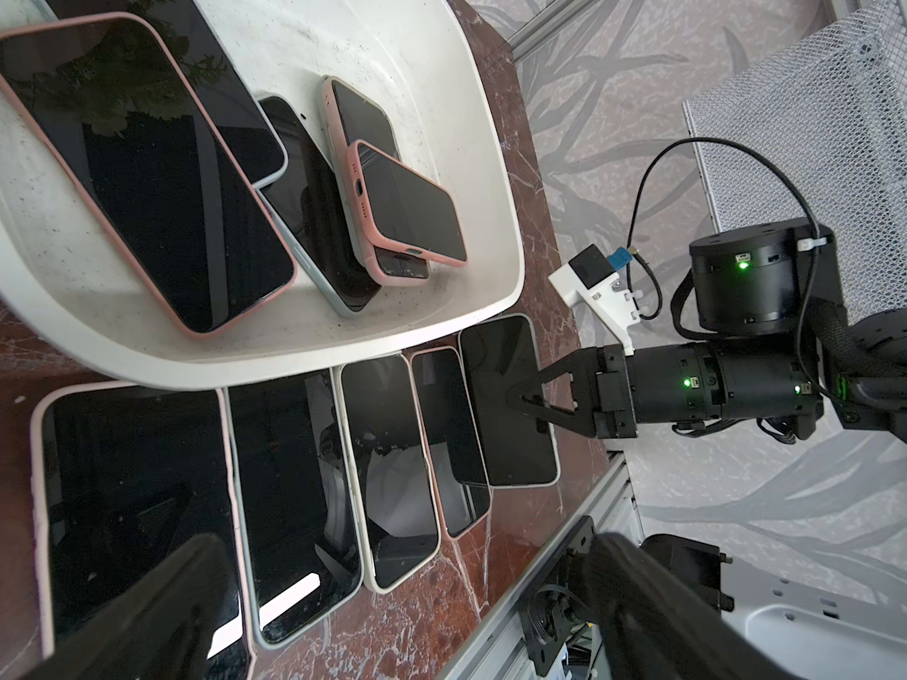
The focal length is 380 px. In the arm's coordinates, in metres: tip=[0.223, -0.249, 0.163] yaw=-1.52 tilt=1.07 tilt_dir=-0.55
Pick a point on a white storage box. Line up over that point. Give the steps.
White storage box: pixel (394, 46)
Going straight down, the gripper lands at: (199, 518)
Offset right in the picture ≈ 0.102 m
Offset up in the picture ≈ 0.382 m
Picture right, in the arm's axes = (cos(yaw), sin(yaw)) = (cos(-1.52), sin(-1.52)) = (0.051, -0.999)
Picture up, in the arm's axes = (-sin(yaw), cos(yaw)) = (0.999, 0.051)
Move = offset right * picture right + offset up * picture up = 0.102 * (0.051, -0.999) + 0.382 * (0.999, 0.051) = (0.387, -0.082) m
New position = tip + move = (0.223, -0.249) + (0.387, -0.082) = (0.610, -0.331) m
Length of the move = sqrt(0.387^2 + (-0.082)^2) = 0.396 m
Lined up already (within 0.02 m)? 0.396 >= 0.02, so no
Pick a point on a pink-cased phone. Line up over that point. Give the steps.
Pink-cased phone: pixel (39, 26)
Going straight down, the gripper lands at: (199, 518)
Offset right in the picture ≈ -0.106 m
Offset up in the picture ≈ 0.197 m
Picture right, in the arm's axes = (cos(yaw), sin(yaw)) = (cos(-1.52), sin(-1.52)) = (0.051, -0.999)
Picture up, in the arm's axes = (-sin(yaw), cos(yaw)) = (0.999, 0.051)
Move = offset right * picture right + offset up * picture up = -0.106 * (0.051, -0.999) + 0.197 * (0.999, 0.051) = (0.191, 0.116) m
New position = tip + move = (0.223, -0.249) + (0.191, 0.116) = (0.414, -0.133) m
Length of the move = sqrt(0.191^2 + 0.116^2) = 0.223 m
Lined up already (within 0.02 m)? 0.223 >= 0.02, so no
